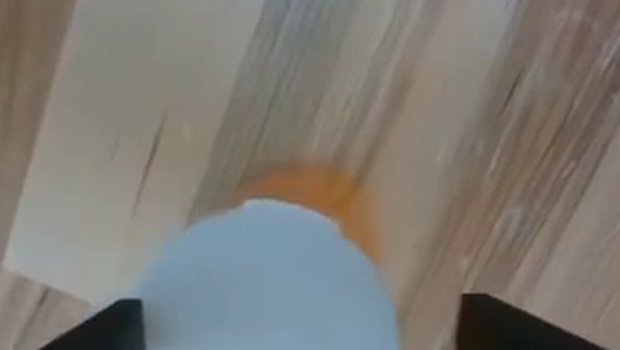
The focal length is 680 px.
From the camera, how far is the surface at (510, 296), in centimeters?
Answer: I'd say 17.1 cm.
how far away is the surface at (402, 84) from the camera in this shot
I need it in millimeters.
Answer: It's 162 mm away.
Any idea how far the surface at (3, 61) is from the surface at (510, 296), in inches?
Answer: Somewhere around 5.5 in.
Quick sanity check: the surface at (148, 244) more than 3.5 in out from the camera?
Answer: yes
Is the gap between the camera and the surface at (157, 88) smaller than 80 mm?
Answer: no
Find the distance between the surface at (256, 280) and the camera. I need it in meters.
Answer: Roughly 0.101 m.
